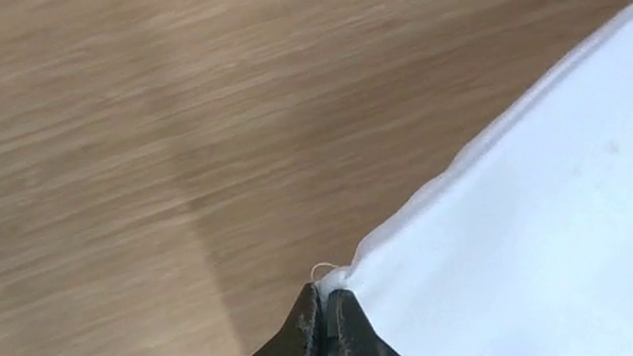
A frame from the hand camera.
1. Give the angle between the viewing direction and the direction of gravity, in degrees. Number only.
7
